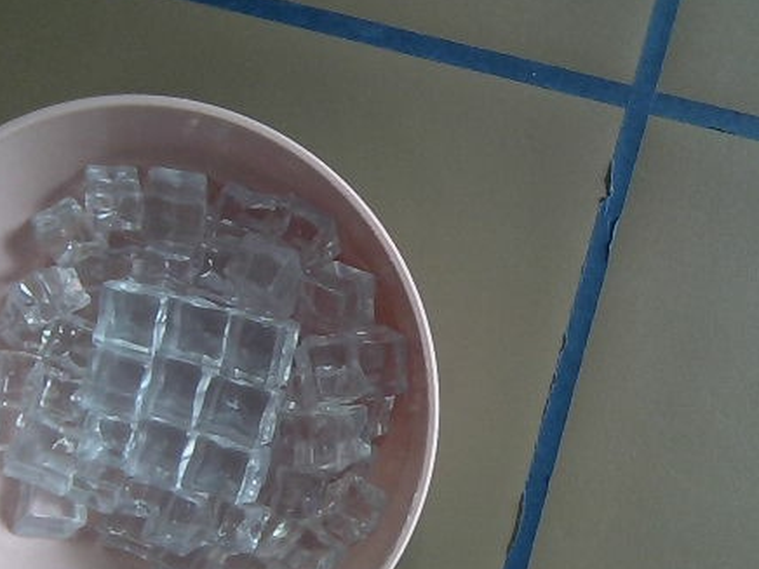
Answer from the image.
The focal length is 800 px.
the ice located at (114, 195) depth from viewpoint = 30 cm
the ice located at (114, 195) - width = 2 cm
